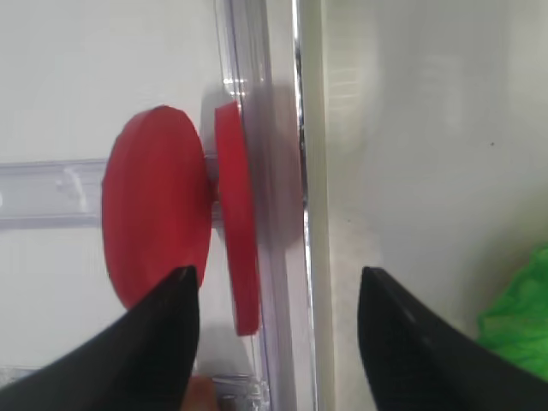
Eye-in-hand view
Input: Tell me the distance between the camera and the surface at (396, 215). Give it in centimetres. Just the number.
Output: 20
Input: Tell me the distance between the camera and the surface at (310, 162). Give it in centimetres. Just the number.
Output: 19
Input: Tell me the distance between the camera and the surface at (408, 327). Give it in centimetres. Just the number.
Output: 8
